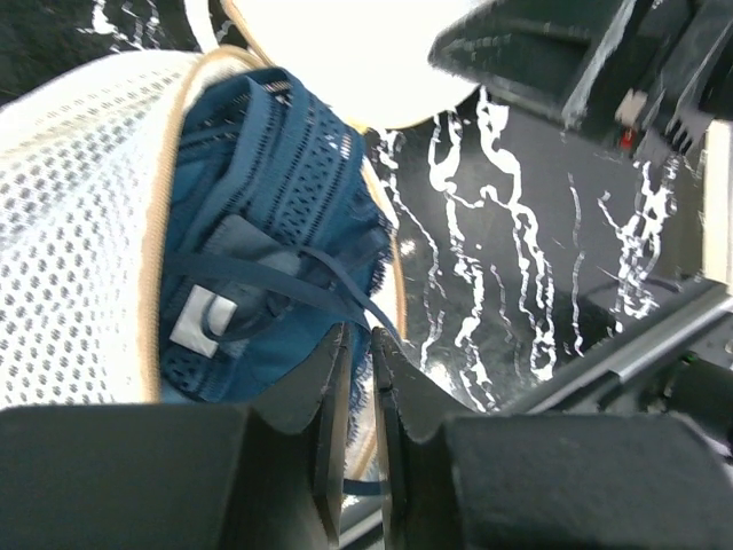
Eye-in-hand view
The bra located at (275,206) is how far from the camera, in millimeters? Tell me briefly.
Looking through the camera, the bra located at (275,206) is about 155 millimeters away.
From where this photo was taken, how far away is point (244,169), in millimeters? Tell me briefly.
Point (244,169) lies at roughly 147 millimeters from the camera.
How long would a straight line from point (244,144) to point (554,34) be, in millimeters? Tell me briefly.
Straight-line distance, point (244,144) to point (554,34): 115 millimeters.
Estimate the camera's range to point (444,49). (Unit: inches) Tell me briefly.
In camera coordinates, point (444,49) has a depth of 7.5 inches.
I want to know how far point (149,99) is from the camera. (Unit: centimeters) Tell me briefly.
In camera coordinates, point (149,99) has a depth of 14.4 centimeters.
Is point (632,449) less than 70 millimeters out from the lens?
yes
